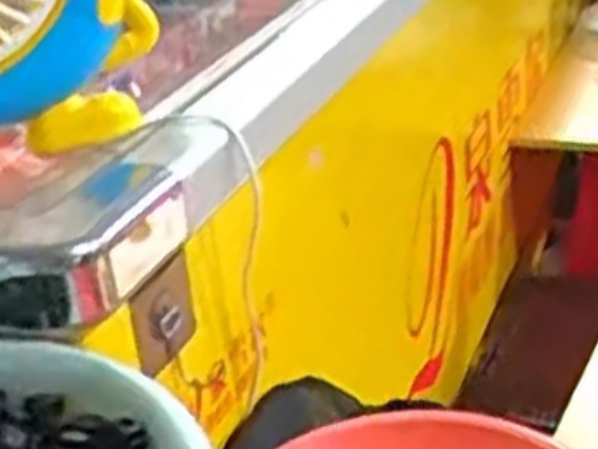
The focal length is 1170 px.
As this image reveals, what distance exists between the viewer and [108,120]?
0.771 meters

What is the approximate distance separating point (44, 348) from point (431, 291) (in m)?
0.753

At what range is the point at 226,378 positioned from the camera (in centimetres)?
77.9

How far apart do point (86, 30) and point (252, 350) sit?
9.12 inches

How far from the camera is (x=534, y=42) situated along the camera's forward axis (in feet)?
6.762

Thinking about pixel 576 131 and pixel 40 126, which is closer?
pixel 40 126

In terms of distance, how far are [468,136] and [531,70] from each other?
25.02 inches

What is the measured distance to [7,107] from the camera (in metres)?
0.738

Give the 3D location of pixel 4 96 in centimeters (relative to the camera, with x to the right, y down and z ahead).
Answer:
(-17.8, -7.8, 73.4)

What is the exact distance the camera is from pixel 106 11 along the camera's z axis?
744 millimetres

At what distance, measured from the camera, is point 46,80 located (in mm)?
742

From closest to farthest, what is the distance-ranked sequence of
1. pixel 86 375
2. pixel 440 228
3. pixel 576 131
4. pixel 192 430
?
pixel 192 430
pixel 86 375
pixel 440 228
pixel 576 131

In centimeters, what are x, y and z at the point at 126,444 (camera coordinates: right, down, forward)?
(-7.3, 9.4, 50.8)

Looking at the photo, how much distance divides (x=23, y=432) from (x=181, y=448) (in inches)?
3.32

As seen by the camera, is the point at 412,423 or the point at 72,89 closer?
the point at 412,423

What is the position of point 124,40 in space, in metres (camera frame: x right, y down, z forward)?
(-0.112, -0.118, 0.772)

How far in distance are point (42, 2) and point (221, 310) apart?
0.216 meters

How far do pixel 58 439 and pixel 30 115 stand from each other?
28.2 cm

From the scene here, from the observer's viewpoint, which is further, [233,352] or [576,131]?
[576,131]

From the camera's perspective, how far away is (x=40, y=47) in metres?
0.727

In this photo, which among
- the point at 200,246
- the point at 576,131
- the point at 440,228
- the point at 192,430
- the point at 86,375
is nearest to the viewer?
the point at 192,430

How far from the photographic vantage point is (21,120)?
75.0cm

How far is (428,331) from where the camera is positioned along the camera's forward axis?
1.305 meters
